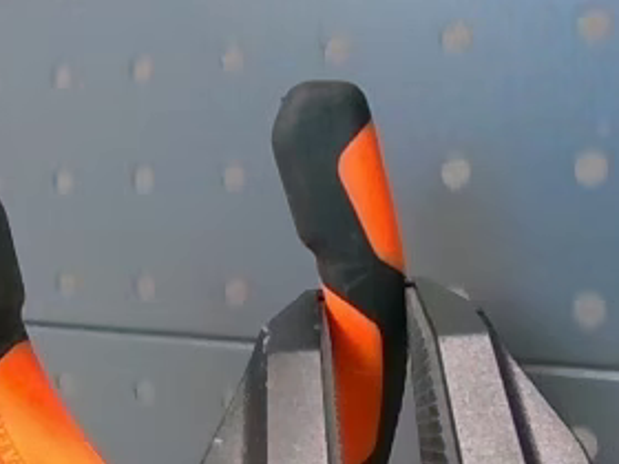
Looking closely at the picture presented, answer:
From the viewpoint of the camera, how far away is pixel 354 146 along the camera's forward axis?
117 mm

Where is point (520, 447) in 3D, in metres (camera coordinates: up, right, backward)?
(-0.023, 0.023, -0.091)

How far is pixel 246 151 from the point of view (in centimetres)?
20.0

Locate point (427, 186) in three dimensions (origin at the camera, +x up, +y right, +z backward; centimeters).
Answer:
(0.9, 2.4, -17.7)

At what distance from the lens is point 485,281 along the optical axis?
0.171m

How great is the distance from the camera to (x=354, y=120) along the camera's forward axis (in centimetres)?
11.7

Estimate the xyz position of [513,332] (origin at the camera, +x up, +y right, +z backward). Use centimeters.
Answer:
(-2.0, 4.0, -16.8)

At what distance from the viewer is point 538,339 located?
0.542ft

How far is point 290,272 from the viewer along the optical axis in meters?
0.194

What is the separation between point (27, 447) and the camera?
124mm

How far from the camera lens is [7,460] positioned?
123 mm

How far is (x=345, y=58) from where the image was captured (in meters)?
0.185
